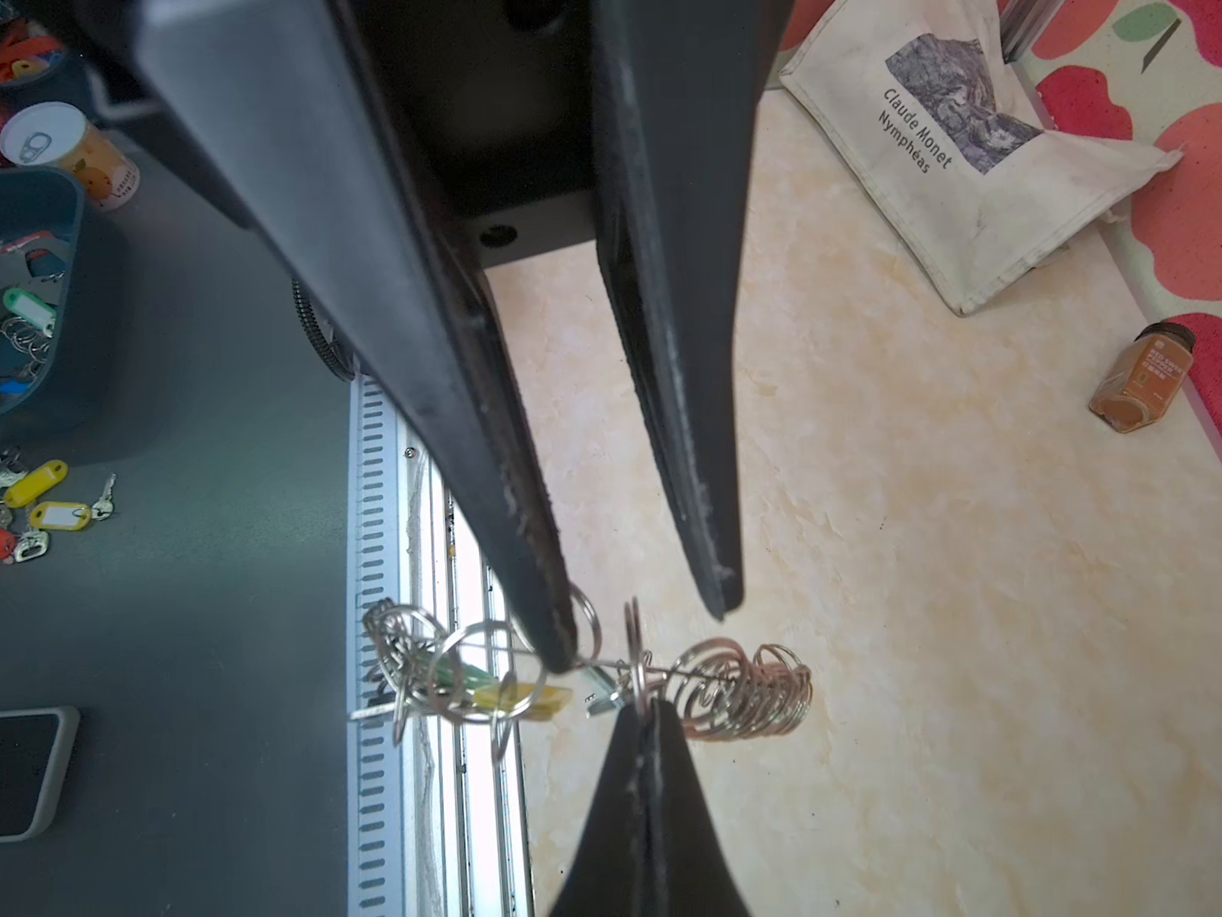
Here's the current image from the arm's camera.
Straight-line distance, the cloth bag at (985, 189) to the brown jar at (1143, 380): 22.6cm.
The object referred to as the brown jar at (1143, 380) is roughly 11.5cm long.
